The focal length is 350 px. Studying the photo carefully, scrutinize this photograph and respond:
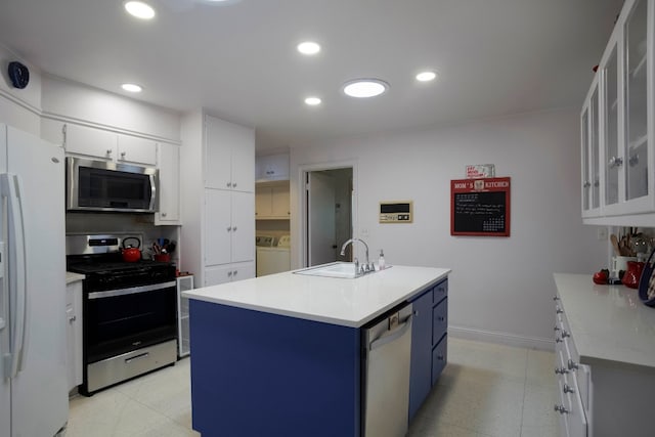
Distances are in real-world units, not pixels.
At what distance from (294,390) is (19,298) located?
4.47 ft

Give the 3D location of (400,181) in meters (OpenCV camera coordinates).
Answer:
(0.87, -0.44, 4.10)

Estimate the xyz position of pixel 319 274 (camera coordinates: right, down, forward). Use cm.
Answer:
(-6, 42, 259)

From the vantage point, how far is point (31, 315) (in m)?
1.79

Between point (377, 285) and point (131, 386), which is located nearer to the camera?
point (377, 285)

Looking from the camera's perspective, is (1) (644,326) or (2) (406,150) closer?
(1) (644,326)

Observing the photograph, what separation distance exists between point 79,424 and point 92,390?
0.39m

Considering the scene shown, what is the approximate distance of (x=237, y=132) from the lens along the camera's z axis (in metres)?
3.75

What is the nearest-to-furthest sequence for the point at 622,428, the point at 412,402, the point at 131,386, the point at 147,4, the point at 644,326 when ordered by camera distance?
the point at 622,428 → the point at 644,326 → the point at 147,4 → the point at 412,402 → the point at 131,386

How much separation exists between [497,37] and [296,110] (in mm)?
1868

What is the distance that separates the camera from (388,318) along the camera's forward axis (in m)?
1.66

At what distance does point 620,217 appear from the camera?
1466mm

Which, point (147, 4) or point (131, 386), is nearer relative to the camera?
point (147, 4)

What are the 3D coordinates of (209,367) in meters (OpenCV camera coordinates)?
(-0.64, 0.81, 1.87)

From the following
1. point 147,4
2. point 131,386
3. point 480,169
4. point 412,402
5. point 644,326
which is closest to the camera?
point 644,326

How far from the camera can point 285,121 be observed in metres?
3.74

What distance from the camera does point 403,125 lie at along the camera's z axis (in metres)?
3.93

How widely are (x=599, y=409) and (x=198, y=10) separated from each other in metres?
2.32

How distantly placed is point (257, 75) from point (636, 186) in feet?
7.52

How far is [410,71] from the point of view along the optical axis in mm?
2496

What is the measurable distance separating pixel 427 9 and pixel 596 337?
1.64 metres

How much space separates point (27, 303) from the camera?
1688 mm

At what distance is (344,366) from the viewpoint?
4.74 ft
